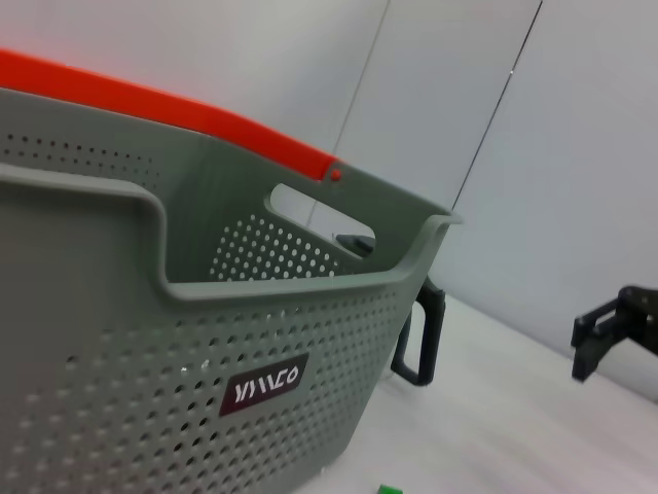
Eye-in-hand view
Prompt: Which sits further from the lens, point x=353, y=98 or point x=39, y=223?
Response: point x=353, y=98

Prompt: Point x=80, y=400 is how far from point x=348, y=204? In centimeters, please.
Response: 30.3 centimeters

Prompt: how far away is point x=527, y=394 from the camera in this shot
In centimeters, please.
Response: 72.3 centimeters

